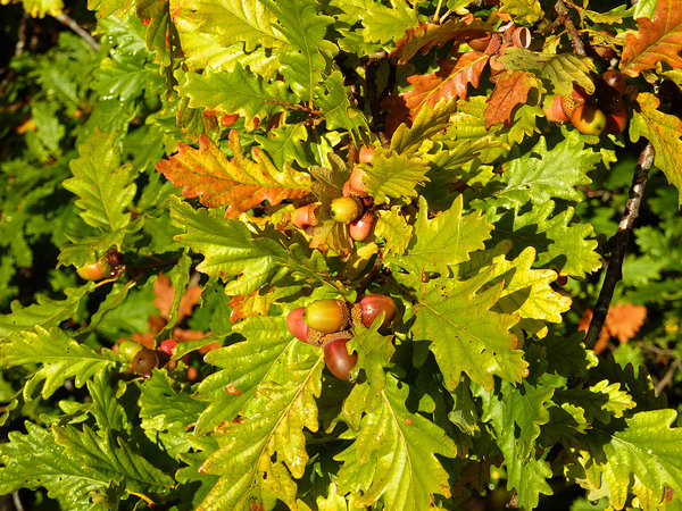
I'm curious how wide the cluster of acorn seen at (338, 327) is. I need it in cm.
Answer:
4
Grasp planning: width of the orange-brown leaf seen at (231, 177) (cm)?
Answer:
4
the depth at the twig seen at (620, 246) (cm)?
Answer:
56
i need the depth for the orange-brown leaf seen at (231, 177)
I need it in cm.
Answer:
46
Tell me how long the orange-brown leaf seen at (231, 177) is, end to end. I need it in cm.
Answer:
7
